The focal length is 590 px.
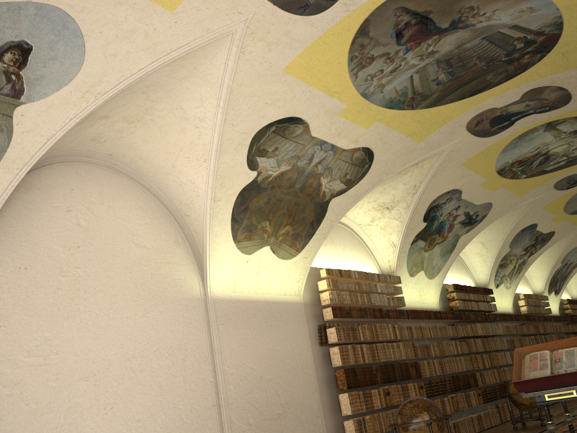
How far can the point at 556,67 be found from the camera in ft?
40.6

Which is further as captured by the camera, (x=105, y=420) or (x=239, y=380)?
(x=239, y=380)

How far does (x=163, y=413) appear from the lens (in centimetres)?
1037

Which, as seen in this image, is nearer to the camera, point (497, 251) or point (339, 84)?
point (339, 84)

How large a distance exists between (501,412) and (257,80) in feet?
48.3

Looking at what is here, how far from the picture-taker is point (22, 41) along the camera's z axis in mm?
7773

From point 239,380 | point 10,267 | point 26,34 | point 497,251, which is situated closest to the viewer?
point 26,34

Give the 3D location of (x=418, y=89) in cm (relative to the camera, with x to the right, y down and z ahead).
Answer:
(270, -263, 1236)

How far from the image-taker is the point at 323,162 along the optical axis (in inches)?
518

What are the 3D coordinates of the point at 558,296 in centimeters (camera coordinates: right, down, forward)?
(1486, 439, 3253)

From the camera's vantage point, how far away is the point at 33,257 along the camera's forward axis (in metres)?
9.44

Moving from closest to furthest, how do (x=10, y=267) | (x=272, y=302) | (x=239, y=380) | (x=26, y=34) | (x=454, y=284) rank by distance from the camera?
(x=26, y=34) → (x=10, y=267) → (x=239, y=380) → (x=272, y=302) → (x=454, y=284)

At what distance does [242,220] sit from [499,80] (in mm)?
6237

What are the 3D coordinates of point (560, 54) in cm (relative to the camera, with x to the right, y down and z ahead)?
(537, -320, 1177)

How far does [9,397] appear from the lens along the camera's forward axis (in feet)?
27.7

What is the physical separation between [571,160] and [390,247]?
646cm

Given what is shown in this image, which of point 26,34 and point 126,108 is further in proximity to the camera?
point 126,108

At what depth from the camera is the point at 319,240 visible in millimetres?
14710

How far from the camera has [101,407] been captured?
949cm

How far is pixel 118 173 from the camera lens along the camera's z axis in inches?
447

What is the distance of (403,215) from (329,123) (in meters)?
5.88

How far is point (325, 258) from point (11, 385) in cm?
916

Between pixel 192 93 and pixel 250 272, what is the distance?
4488mm
